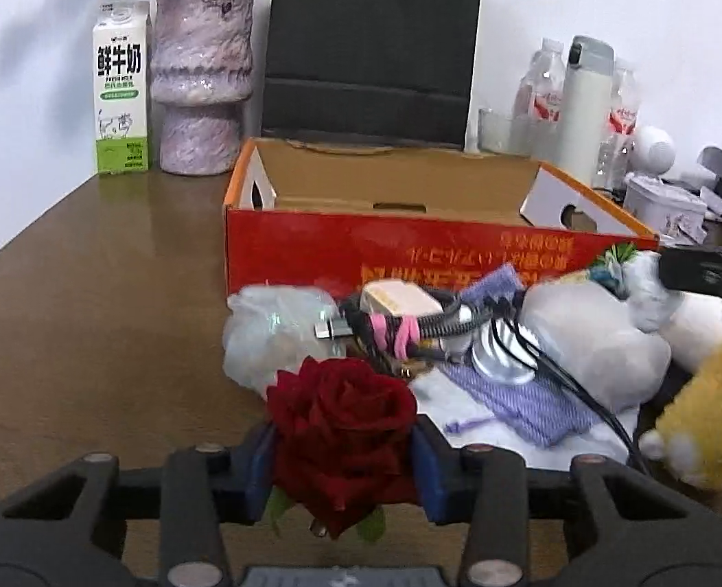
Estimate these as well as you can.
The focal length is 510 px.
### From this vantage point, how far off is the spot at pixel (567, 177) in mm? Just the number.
485

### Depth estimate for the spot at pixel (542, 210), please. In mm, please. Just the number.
527

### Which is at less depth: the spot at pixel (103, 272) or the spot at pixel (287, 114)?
spot at pixel (103, 272)

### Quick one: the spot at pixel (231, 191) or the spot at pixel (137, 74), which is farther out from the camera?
spot at pixel (137, 74)

